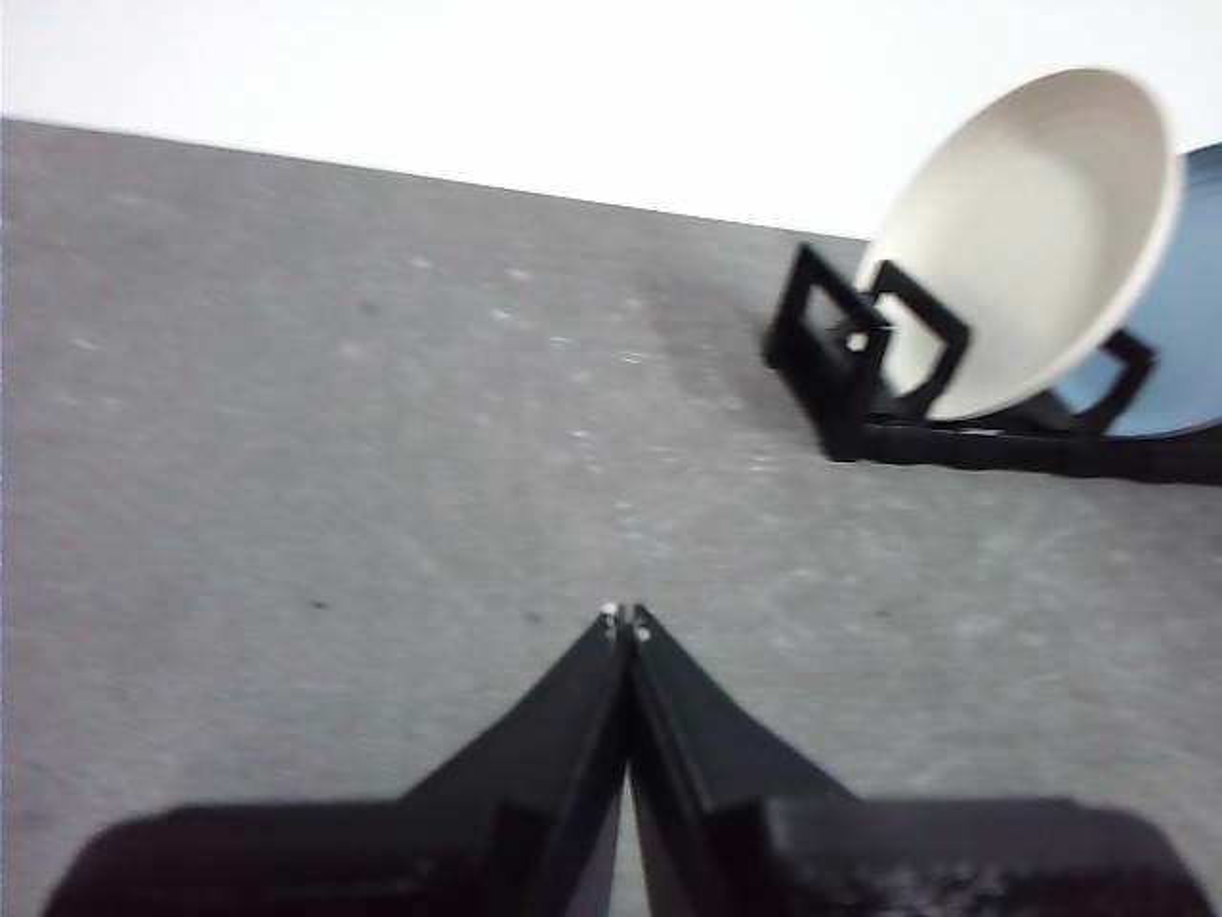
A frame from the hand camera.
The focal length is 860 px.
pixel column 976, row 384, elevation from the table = 4.5 centimeters
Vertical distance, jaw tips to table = 12.7 centimeters
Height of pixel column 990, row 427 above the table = 2.1 centimeters
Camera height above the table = 21.9 centimeters
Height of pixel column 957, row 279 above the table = 7.3 centimeters
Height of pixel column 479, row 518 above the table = 0.0 centimeters
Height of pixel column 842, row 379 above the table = 3.4 centimeters
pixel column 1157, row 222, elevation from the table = 14.9 centimeters
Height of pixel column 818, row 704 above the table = 0.0 centimeters
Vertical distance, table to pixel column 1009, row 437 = 2.0 centimeters
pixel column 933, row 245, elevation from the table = 8.2 centimeters
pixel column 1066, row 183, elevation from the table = 14.1 centimeters
